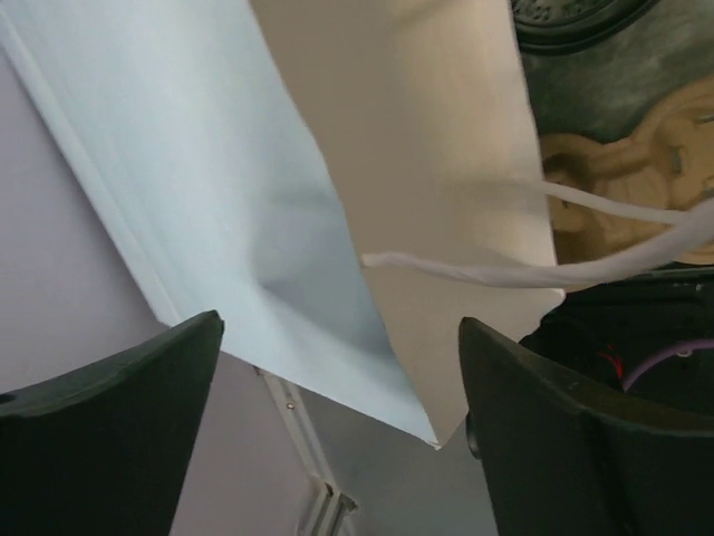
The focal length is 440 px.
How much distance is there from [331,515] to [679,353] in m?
0.420

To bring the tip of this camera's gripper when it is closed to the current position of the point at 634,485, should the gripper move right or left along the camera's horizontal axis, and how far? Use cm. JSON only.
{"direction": "right", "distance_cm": 4.3}

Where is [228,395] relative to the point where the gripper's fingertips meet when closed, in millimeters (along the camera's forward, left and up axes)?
(283, 120, -106)

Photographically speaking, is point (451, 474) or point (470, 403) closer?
point (470, 403)

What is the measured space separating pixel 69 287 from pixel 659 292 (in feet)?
1.345

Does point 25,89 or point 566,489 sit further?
point 25,89

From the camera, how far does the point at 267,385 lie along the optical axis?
49.1cm

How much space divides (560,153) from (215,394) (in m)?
0.355

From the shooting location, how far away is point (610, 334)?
328mm

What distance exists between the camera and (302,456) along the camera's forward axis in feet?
1.743

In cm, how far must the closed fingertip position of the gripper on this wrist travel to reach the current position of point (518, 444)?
7.2

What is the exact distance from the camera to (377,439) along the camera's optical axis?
1.563 feet

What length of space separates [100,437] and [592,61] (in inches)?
11.88

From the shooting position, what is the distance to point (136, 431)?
0.306 ft

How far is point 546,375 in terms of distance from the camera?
3.59 inches

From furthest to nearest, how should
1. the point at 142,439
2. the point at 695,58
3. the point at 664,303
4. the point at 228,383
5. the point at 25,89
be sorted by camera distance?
the point at 228,383, the point at 664,303, the point at 25,89, the point at 695,58, the point at 142,439

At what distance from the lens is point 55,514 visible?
0.071m

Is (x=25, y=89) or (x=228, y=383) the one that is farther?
(x=228, y=383)

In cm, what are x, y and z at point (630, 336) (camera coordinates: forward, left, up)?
(32.4, -20.6, -4.9)

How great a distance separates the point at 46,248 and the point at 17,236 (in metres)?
0.018

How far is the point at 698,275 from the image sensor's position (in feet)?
0.973

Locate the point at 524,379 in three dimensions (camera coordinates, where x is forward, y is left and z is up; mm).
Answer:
(91, -36, -23)

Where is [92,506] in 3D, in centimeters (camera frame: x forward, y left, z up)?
(7.9, 4.8, -4.3)

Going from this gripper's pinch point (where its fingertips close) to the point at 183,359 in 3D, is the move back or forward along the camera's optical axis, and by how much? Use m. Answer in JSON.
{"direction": "back", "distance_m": 0.032}

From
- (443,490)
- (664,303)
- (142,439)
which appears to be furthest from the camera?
(443,490)

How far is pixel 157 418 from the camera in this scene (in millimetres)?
103

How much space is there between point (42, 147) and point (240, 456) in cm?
32.3
